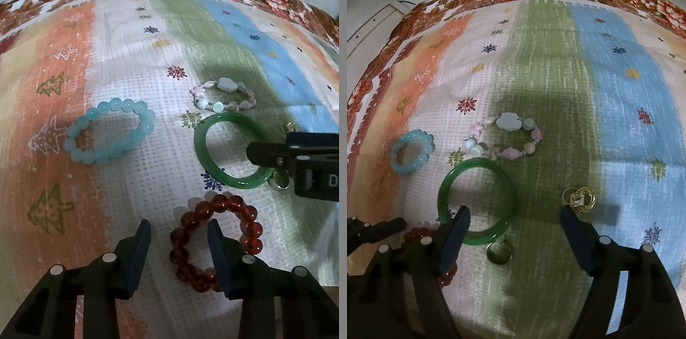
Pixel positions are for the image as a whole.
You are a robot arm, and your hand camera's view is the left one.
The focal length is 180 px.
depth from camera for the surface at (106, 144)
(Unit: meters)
0.137 m from the camera.

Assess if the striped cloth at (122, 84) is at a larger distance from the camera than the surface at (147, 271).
yes

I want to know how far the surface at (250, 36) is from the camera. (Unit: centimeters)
24.3 cm.

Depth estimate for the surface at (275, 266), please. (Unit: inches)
Approximately 4.6 in.

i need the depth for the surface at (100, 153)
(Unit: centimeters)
Around 13.4 cm.

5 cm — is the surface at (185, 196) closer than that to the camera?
no

